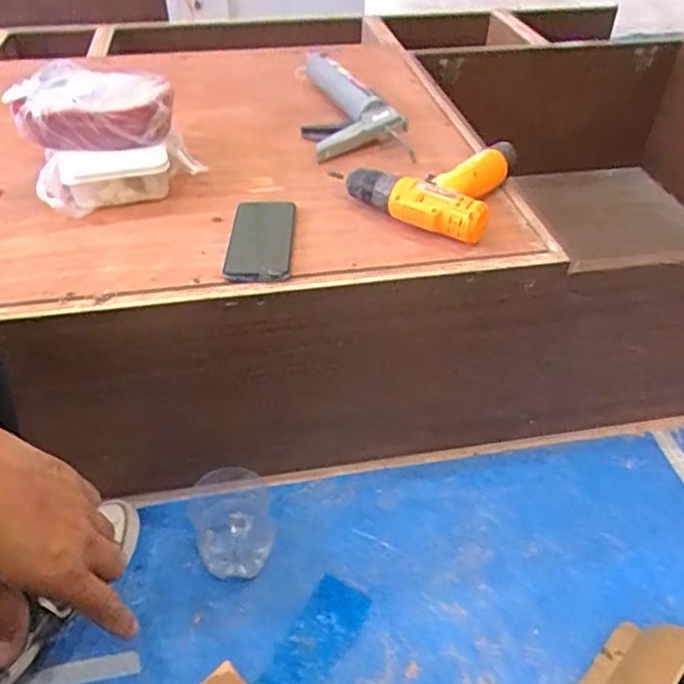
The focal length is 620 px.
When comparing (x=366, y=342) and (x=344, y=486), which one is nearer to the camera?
(x=366, y=342)

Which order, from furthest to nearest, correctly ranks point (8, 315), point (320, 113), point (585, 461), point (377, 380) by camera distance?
1. point (320, 113)
2. point (585, 461)
3. point (377, 380)
4. point (8, 315)

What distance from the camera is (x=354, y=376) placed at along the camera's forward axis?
0.805m

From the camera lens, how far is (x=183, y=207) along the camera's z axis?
0.785 m

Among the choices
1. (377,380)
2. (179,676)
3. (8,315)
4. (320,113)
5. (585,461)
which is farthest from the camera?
(320,113)

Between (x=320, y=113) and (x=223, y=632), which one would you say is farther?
(x=320, y=113)

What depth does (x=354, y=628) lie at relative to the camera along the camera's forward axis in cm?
74.8

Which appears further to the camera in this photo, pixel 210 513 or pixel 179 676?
pixel 210 513

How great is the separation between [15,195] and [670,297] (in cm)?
84.9

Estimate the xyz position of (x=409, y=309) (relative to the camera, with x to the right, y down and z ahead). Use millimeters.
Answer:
(80, -38, 738)

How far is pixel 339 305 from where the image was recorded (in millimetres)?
717

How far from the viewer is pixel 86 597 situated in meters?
0.397

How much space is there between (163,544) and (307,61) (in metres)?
0.807

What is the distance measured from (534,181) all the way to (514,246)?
2.968 ft

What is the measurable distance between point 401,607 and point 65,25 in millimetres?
1371

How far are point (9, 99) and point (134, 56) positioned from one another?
0.463 m

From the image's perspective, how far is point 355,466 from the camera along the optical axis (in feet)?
2.905

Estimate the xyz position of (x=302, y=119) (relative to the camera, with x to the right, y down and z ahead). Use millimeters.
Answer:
(-62, -351, 987)

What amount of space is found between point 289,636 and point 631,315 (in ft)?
1.912

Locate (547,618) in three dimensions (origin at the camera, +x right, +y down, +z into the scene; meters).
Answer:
(0.246, 0.331, 0.749)

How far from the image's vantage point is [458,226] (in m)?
0.709

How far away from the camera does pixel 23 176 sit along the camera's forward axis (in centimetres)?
82.6

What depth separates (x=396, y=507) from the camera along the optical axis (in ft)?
2.789
